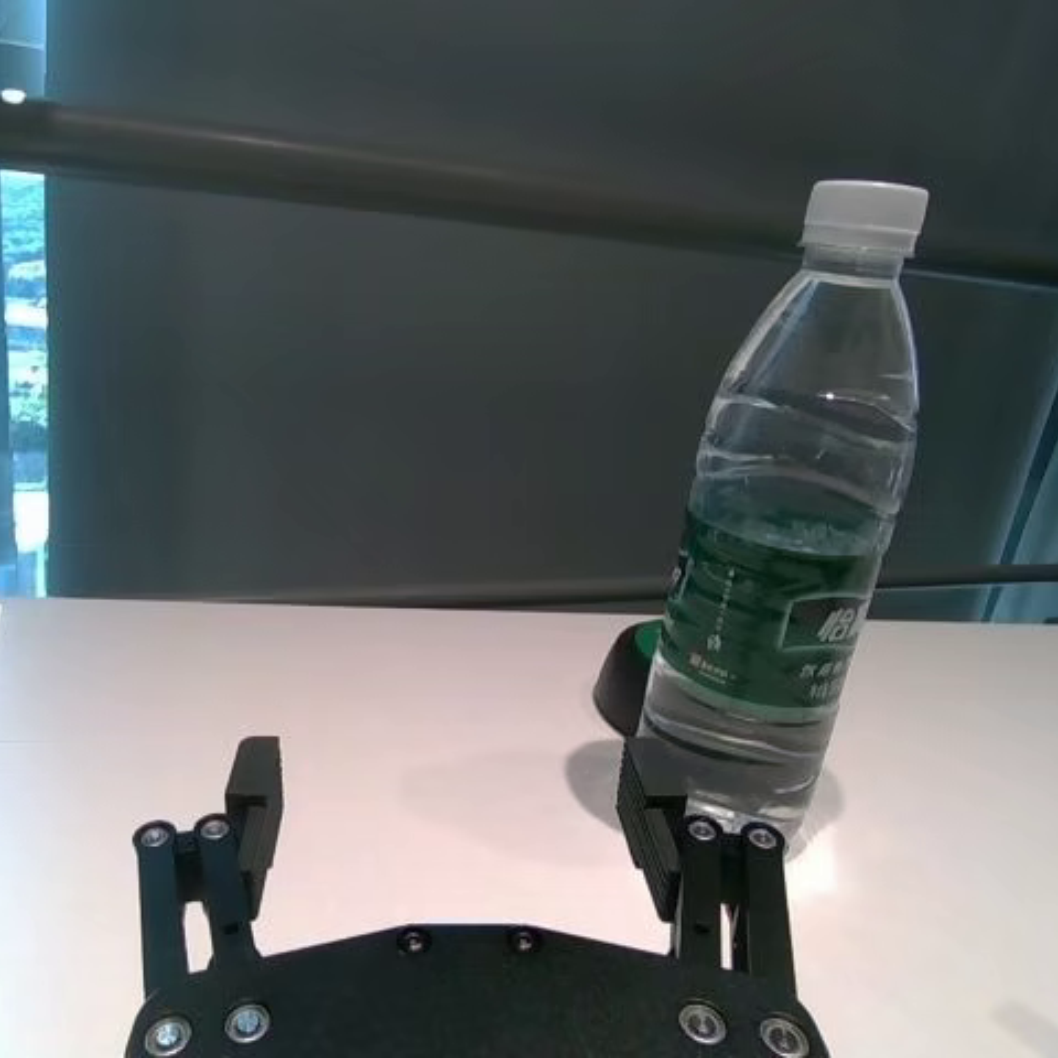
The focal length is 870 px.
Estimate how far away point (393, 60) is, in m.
0.80
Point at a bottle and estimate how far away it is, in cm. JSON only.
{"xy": [807, 430], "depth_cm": 25.4}
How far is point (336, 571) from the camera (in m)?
0.99
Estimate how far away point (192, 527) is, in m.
0.93
